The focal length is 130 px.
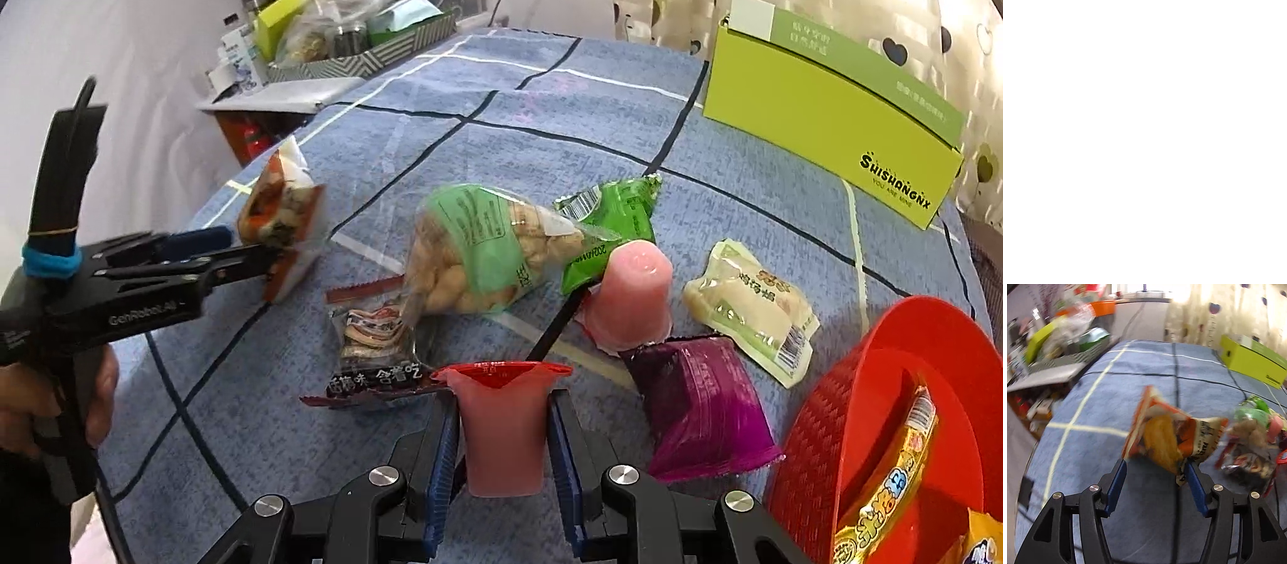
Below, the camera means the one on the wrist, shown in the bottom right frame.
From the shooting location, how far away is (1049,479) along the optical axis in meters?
0.13

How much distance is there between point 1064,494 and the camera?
4.66 inches

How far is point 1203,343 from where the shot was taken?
0.56m

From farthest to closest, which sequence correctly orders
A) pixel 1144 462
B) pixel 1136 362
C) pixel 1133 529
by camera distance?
pixel 1136 362, pixel 1144 462, pixel 1133 529

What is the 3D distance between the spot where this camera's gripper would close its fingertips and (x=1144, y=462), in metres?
0.02

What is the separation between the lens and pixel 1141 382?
0.25 meters

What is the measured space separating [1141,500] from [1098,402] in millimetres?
165

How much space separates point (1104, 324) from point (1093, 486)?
714mm

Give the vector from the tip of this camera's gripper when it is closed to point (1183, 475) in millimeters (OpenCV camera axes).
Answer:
(27, 9, -14)

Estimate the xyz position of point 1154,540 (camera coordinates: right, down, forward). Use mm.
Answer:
(5, 115, 92)

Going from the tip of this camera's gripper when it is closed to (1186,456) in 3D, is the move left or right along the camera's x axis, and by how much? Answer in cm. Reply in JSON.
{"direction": "right", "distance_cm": 2.8}

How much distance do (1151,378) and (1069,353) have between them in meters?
0.33

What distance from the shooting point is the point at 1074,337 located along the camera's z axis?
1.086ft

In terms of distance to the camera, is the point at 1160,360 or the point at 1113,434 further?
the point at 1160,360

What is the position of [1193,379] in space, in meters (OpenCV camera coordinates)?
(0.098, -0.097, 0.264)

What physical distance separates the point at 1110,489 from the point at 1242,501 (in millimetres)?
86

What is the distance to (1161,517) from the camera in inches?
4.29

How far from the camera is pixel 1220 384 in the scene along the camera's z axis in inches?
10.28

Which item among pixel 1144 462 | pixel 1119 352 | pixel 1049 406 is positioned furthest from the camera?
pixel 1049 406

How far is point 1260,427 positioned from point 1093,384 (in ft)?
0.98

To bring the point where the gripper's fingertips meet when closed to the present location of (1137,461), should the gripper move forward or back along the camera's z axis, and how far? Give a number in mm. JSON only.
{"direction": "forward", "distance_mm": 20}

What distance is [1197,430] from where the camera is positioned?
0.11m

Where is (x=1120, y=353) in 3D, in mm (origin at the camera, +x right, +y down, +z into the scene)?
(-84, -218, 361)

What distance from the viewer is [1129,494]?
4.90 inches

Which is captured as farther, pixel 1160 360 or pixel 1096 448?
pixel 1160 360

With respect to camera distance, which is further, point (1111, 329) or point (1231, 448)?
point (1111, 329)

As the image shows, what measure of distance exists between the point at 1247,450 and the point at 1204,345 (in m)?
0.65
